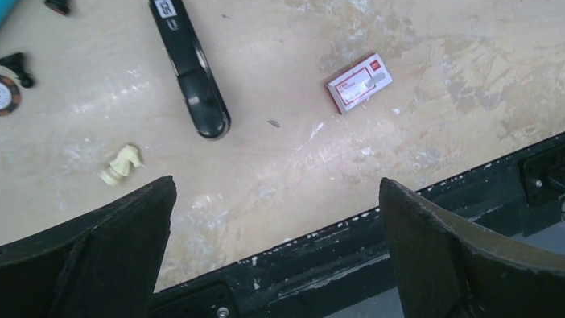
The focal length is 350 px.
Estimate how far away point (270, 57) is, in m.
0.378
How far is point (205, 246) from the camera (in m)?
0.393
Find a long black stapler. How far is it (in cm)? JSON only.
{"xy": [204, 100], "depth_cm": 30.6}
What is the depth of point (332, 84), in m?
0.387
